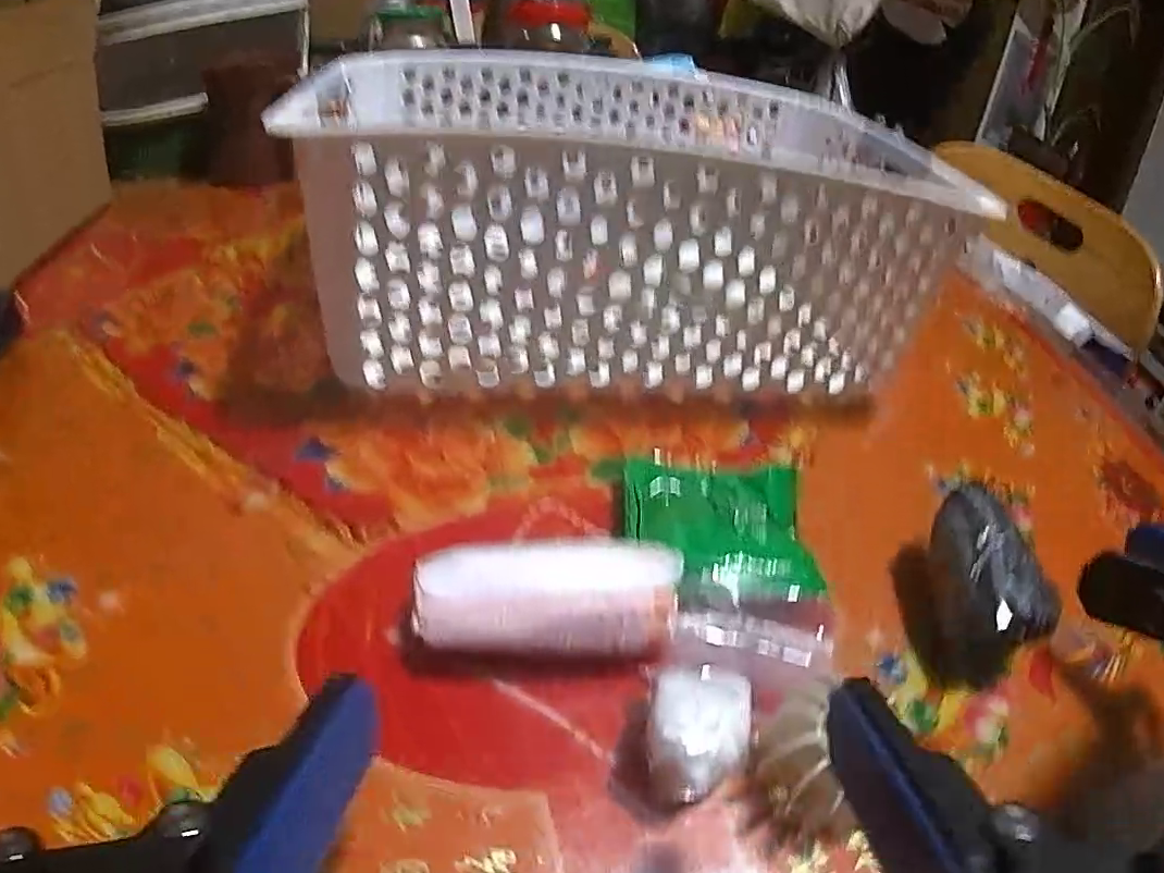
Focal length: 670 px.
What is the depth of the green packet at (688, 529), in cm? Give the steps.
Actual span ≈ 6.6 cm
Edges: (620, 526), (798, 536)
Span in the image = √((798 - 620)² + (536 - 526)²) = 178 px
Distance = focal length · actual span / span in the image = 670 · 6.6 / 178 = 24.8 cm
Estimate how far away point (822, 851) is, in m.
0.17
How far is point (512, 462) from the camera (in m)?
0.26
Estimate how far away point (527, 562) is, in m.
0.19
